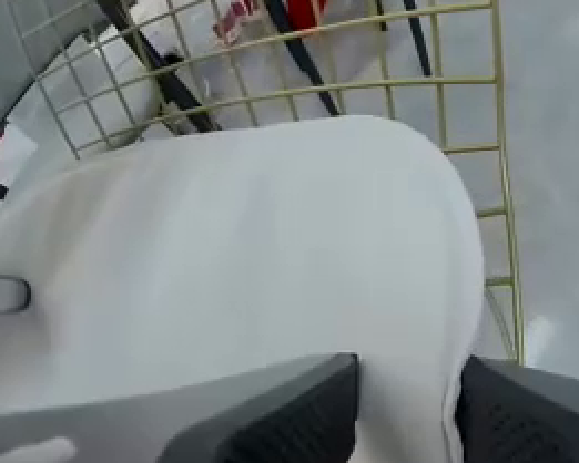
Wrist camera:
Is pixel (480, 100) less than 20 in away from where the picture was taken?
Nope.
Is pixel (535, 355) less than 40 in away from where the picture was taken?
Yep.
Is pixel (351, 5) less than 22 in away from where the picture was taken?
Nope.
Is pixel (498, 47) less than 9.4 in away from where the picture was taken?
Yep.
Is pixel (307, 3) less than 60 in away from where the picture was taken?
Yep.
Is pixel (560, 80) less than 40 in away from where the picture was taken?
Yep.
